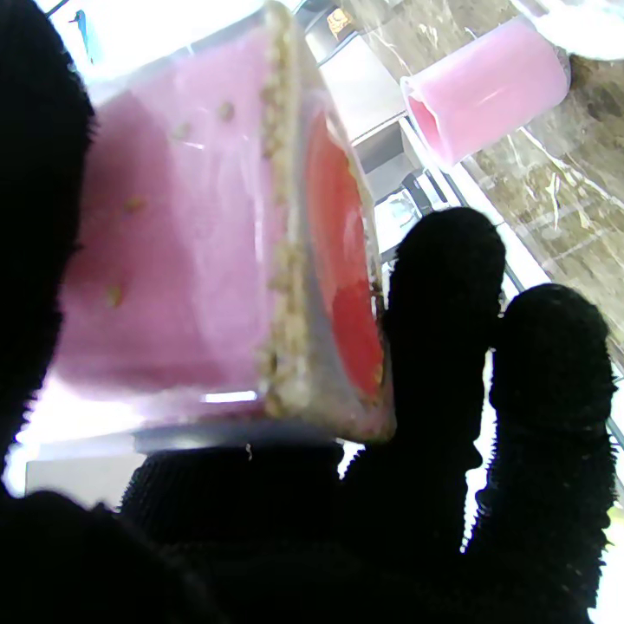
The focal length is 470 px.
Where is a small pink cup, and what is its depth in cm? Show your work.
Position in the image: (499, 81)
Edge pixels: (466, 46), (512, 130)
Size in pixels = sqrt((512 - 466)^2 + (130 - 46)^2) = 96 px
True size ≈ 5.8 cm
Distance = focal length * true size / size in pixels = 470 * 5.8 / 96 = 28.4 cm
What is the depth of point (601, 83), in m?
0.25
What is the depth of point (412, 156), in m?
0.77
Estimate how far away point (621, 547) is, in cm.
45.0
